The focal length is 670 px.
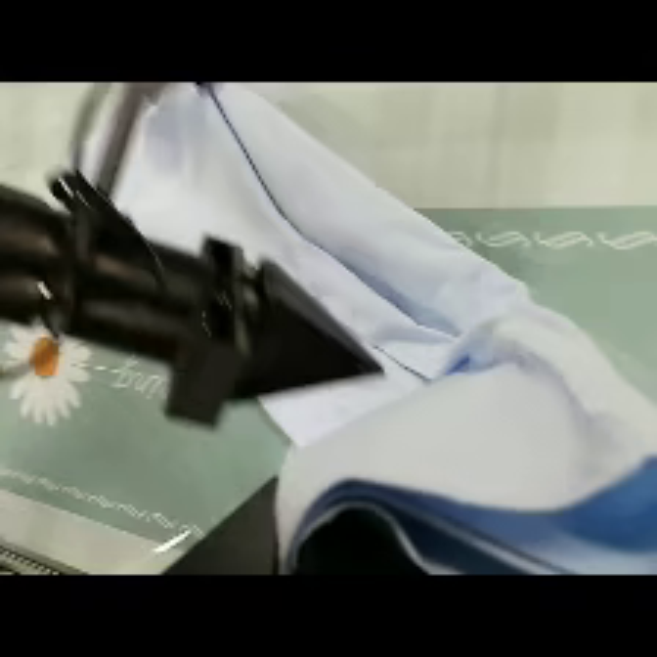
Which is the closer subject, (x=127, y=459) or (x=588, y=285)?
(x=588, y=285)

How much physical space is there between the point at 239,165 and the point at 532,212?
0.641 ft

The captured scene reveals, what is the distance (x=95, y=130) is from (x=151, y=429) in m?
0.27

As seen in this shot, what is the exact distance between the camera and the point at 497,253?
1.352 feet

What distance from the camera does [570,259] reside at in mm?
390

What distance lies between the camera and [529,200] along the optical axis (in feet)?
1.32

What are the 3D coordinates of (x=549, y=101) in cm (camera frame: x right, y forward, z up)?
(15.6, 39.9, 15.6)

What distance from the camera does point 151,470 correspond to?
22.00 inches

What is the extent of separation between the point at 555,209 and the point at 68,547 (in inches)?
19.16

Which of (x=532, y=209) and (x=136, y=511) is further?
(x=136, y=511)

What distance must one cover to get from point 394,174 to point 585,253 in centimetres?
13.4

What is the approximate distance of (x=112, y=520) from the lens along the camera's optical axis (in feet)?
1.90

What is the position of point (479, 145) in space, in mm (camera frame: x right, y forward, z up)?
(121, 421, 138)

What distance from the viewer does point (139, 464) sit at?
56.6cm

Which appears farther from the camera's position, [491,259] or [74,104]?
[74,104]

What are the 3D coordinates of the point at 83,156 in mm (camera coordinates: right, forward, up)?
(-181, 605, 187)

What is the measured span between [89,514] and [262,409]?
21.2cm

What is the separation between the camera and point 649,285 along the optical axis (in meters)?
0.37

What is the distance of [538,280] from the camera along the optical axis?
399mm

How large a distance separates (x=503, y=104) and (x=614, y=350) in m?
0.17

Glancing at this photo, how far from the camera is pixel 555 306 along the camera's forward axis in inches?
15.47
